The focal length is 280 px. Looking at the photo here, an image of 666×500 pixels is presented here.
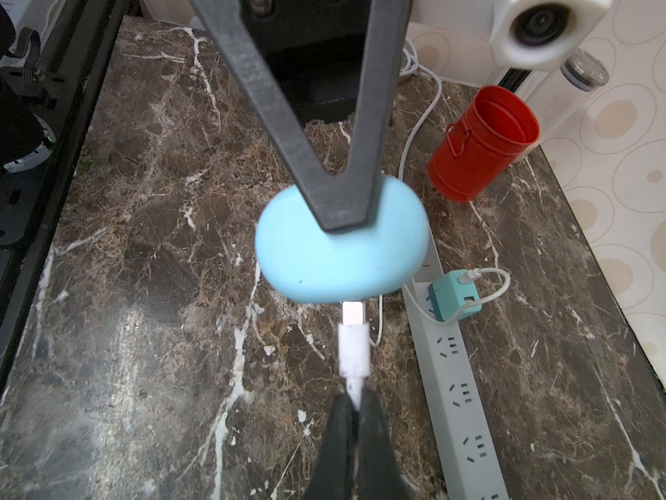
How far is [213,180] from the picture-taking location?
1.108 ft

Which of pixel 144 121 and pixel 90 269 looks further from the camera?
pixel 144 121

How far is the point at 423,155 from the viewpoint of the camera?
1.420 ft

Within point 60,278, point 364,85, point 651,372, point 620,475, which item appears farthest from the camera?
point 651,372

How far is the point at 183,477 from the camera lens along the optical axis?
227 mm

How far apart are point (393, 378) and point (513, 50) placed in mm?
269

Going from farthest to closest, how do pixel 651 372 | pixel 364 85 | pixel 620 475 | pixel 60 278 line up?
pixel 651 372
pixel 620 475
pixel 60 278
pixel 364 85

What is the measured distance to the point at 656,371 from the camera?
0.38 metres

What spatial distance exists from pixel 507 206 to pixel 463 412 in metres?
0.31

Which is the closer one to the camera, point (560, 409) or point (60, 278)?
point (60, 278)

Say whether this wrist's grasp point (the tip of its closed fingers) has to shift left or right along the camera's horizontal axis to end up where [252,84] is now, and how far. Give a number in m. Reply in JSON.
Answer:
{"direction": "left", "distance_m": 0.031}

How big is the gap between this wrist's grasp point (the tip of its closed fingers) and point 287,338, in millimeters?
197

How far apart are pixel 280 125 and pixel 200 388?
24.4cm

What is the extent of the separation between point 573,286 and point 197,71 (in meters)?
0.62

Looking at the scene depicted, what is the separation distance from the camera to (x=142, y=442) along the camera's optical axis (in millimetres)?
231

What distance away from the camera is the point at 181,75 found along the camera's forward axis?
1.284 ft

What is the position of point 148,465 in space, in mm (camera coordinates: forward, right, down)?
(227, -140, 154)

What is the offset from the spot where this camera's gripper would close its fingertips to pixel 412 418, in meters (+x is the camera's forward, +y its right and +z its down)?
(0.181, 0.073, 0.107)

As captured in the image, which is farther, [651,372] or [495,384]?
[651,372]

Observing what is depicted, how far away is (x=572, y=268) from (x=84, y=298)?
607 mm

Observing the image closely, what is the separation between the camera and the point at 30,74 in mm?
318

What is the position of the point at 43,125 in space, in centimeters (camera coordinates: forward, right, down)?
(29.9, -28.4, -11.5)

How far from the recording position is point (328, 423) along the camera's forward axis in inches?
3.12

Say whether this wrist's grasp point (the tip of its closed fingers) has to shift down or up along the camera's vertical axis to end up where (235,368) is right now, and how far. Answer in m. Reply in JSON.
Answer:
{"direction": "down", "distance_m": 0.051}

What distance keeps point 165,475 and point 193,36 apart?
19.80 inches

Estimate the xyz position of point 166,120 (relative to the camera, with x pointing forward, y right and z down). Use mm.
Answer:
(358, -201, -147)

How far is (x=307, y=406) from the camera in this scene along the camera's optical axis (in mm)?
262
